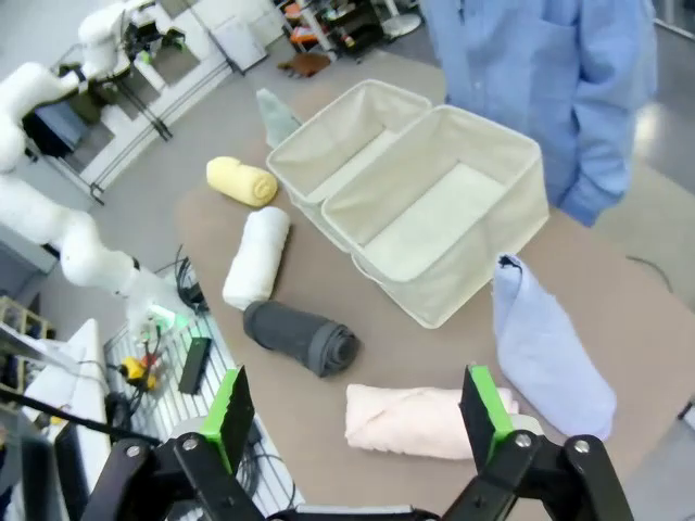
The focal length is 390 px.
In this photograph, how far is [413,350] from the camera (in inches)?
22.37

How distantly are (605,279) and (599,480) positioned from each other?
1.725 ft

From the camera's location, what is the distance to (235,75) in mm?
3812

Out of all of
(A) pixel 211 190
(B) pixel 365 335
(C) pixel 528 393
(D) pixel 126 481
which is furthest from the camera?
(A) pixel 211 190

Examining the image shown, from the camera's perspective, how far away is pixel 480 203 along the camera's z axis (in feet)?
2.124

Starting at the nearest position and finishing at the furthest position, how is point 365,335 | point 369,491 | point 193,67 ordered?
1. point 369,491
2. point 365,335
3. point 193,67

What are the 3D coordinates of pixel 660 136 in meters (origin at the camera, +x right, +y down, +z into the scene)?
(1.604, -0.678, 1.479)

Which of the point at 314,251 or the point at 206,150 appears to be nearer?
the point at 314,251

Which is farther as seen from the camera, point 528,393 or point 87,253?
point 87,253

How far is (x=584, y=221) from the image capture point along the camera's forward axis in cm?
73.6

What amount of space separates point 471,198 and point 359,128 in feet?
0.984

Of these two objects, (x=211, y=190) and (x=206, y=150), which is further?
(x=206, y=150)

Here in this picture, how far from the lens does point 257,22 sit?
11.720 ft

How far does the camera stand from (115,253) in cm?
88.1

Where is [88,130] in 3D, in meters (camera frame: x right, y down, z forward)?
(-2.808, -1.482, 3.411)

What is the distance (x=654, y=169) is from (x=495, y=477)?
201.0 centimetres

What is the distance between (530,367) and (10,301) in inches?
153.34

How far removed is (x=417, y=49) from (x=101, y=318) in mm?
3147

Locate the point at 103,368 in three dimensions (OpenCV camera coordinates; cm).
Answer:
(-75.9, 31.2, 102.8)

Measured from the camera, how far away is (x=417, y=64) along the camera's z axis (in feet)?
8.244

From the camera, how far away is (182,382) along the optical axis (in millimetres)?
895

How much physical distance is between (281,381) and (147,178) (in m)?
3.488

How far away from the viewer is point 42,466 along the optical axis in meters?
0.795
